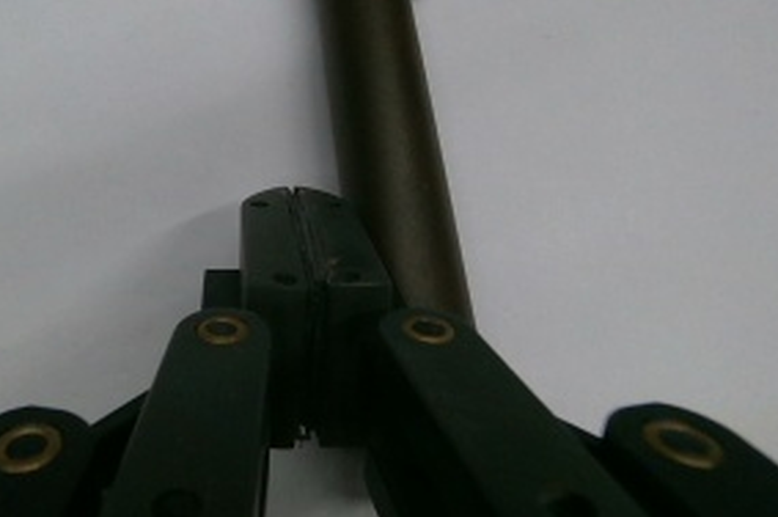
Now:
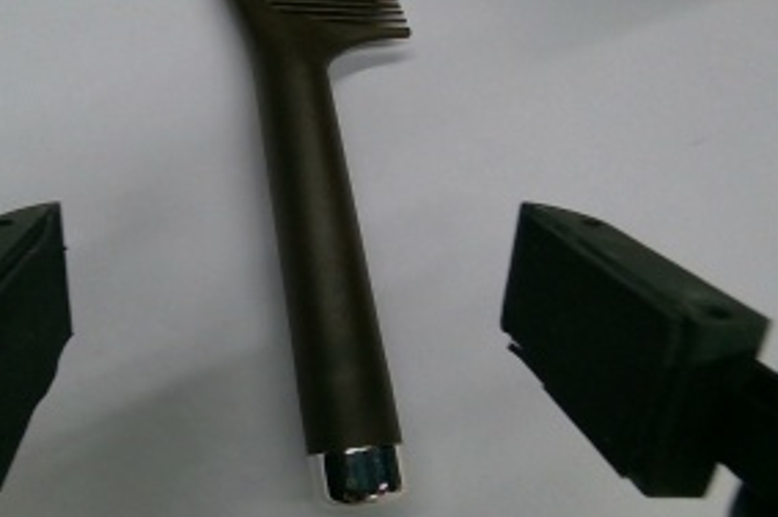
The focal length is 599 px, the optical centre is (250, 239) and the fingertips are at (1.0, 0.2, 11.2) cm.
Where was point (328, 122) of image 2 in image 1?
[406, 40]
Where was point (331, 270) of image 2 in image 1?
[408, 210]
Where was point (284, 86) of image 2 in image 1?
out of view
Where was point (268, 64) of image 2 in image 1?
out of view
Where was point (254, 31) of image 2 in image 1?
out of view
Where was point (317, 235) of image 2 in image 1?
[391, 172]
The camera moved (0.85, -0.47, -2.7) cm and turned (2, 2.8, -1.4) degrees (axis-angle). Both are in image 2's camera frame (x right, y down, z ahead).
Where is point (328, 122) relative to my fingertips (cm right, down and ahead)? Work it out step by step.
Match in image 1: (406, 40)
Lens distortion: small
Without the rotation = (406, 40) rotated by (-2, -2.8, 1.4) degrees = (378, 69)
Parallax in y = 69 − 122 = -53 px
Pixels from centre = 69 − 239 = -170 px
Depth = (focal length × move down − pixels from centre × move ahead) / parallax = (599 × (-0.47) − (-170) × (-2.7)) / (-53) = (-281.53 − 459) / (-53) = -740.53 / (-53) = 14.0 cm
Right of the camera = (x − centre x) × depth / focal length = (328 − 250) × 14.0 / 599 = 1.8 cm
Down from the camera = (y − centre y) × depth / focal length = (122 − 239) × 14.0 / 599 = -2.7 cm
Offset = (right, down, depth) − fingertips = (1.8, -2.7, 14.0) − (1.0, 0.2, 11.2) = (0.8, -2.9, 2.8) cm
Between the fingers? no
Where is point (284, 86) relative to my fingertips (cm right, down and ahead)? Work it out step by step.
Match in image 1: out of view, so can't triangulate
Depth by eye ≈ 14.5 cm
Right of the camera = (x − centre x) × depth / focal length = (284 − 250) × 14.5 / 599 = 0.8 cm
Down from the camera = (y − centre y) × depth / focal length = (86 − 239) × 14.5 / 599 = -3.7 cm
Offset = (right, down, depth) − fingertips = (0.8, -3.7, 14.5) − (1.0, 0.2, 11.2) = (-0.2, -3.9, 3.3) cm
Between the fingers? no
